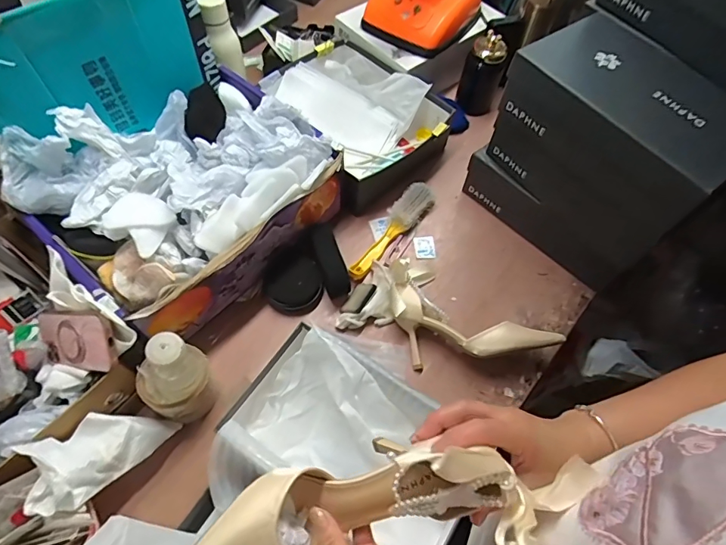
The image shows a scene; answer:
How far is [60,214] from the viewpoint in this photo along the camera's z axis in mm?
626

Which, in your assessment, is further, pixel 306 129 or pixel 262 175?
pixel 306 129

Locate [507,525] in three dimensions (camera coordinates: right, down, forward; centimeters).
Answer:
(10.3, 18.1, 32.2)

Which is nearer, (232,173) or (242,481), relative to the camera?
(242,481)

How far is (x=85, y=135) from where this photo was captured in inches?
24.18

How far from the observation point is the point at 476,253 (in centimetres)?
79.3

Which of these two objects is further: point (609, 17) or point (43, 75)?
point (609, 17)

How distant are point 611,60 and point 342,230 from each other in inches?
18.64

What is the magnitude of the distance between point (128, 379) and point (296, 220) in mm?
326

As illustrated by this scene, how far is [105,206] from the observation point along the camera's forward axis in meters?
0.62

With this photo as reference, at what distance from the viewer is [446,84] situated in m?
1.00

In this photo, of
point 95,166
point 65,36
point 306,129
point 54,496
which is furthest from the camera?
point 306,129

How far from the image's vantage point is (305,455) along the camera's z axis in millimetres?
593

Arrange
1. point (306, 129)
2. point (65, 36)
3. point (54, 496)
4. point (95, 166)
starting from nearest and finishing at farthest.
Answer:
point (54, 496) → point (65, 36) → point (95, 166) → point (306, 129)

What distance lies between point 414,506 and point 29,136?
655 mm

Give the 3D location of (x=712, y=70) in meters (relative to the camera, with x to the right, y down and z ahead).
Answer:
(0.445, -0.258, 0.573)

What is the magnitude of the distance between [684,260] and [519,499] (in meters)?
0.95

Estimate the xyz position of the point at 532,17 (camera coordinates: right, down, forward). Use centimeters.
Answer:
(35.4, -53.3, 94.3)

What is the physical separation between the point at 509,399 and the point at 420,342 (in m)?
0.15

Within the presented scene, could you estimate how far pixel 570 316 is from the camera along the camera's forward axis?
731 mm

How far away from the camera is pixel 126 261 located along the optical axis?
2.035 feet

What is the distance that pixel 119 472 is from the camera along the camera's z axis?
21.76 inches

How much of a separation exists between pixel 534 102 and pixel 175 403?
0.63 meters
